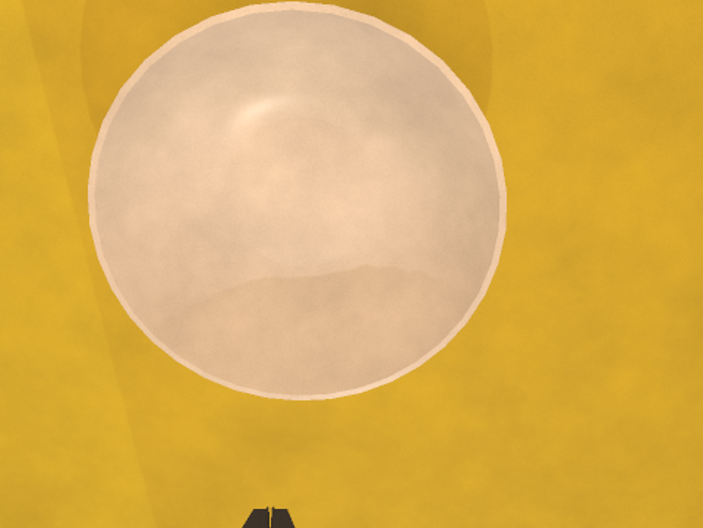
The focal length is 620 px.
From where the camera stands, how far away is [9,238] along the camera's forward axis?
0.325 m

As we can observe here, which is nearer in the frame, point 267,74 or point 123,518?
point 267,74

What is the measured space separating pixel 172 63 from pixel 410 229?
138mm

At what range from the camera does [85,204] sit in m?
0.318

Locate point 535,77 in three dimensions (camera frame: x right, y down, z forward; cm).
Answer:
(8.7, -8.8, 29.7)

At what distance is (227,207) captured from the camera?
316mm

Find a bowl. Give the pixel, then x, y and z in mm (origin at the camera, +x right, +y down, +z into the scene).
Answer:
(298, 201), at (-28, -32, 316)

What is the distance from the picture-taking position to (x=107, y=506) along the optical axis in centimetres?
40.2

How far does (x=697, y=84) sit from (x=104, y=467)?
15.62 inches

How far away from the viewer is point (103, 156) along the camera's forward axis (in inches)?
10.18

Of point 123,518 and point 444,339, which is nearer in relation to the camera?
point 444,339

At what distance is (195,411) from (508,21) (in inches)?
10.82

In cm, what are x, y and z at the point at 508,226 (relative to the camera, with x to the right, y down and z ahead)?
(8.2, -1.9, 32.7)

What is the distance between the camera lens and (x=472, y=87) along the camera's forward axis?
29.9cm

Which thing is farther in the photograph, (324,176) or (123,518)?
(123,518)

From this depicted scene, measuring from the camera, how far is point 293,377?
1.026ft

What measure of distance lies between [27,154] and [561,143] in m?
0.269

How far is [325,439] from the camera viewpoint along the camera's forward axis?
1.251 ft
